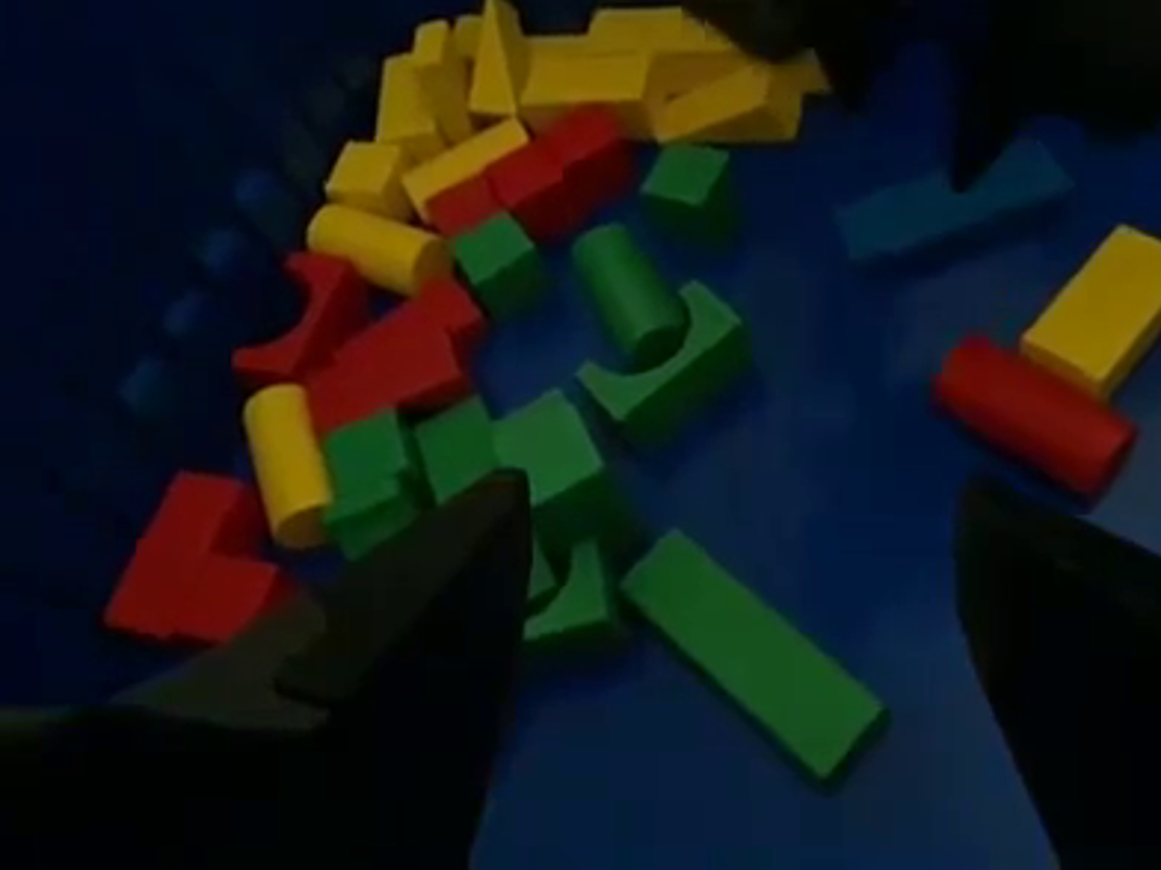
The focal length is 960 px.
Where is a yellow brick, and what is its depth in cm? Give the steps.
Pixel: (1106, 312)
Opposite edges: (1073, 276), (1153, 341)
Size in the image = sqrt((1153 - 1073)^2 + (341 - 276)^2) = 103 px
Physical size ≈ 3.4 cm
Distance from the camera = focal length * physical size / size in the image = 960 * 3.4 / 103 = 31.7 cm
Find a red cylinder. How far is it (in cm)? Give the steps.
Pixel: (1032, 409)
Opposite edges: (942, 361), (1118, 464)
Size in the image = sqrt((1118 - 942)^2 + (464 - 361)^2) = 204 px
Physical size ≈ 6.6 cm
Distance from the camera = focal length * physical size / size in the image = 960 * 6.6 / 204 = 31.1 cm
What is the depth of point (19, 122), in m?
0.331
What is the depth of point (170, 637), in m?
0.346
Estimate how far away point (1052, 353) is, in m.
0.325
